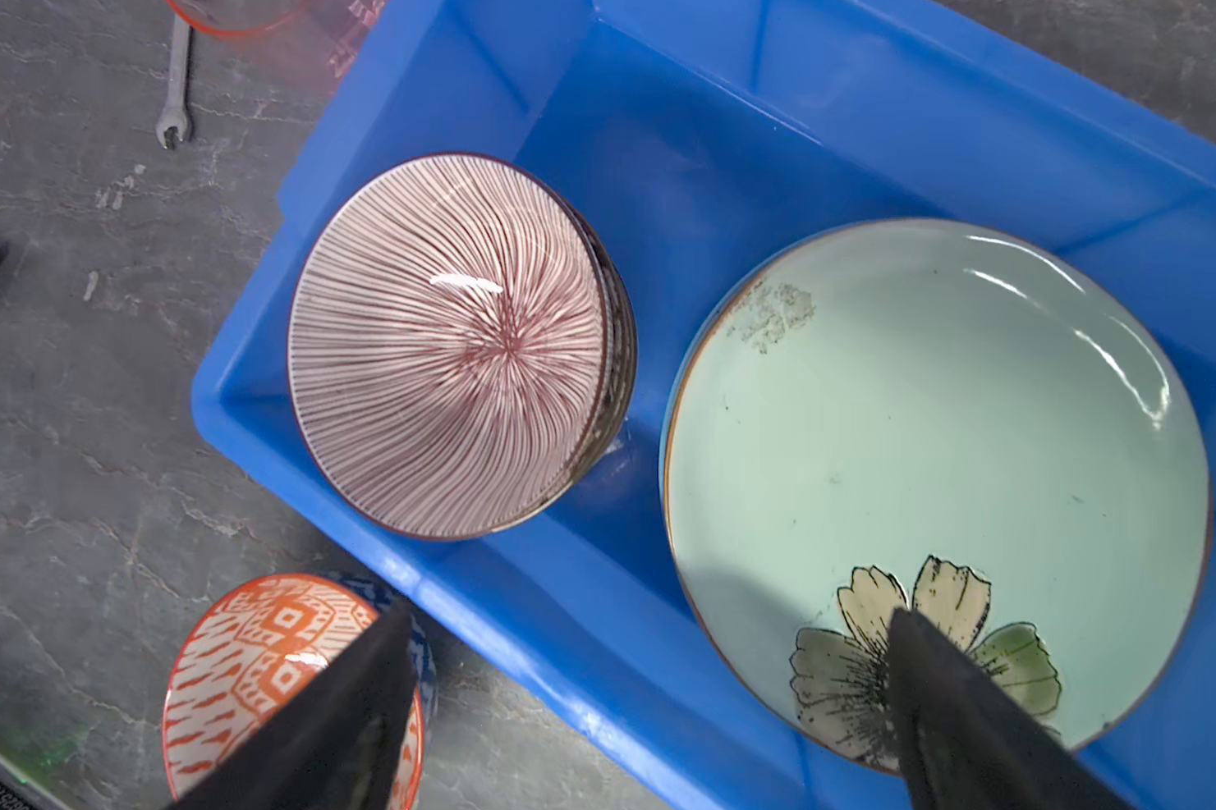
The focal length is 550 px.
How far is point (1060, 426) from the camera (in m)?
0.218
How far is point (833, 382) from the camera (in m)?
0.234
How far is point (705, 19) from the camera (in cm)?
23.4
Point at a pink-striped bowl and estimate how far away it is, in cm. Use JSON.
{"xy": [449, 349], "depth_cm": 22.1}
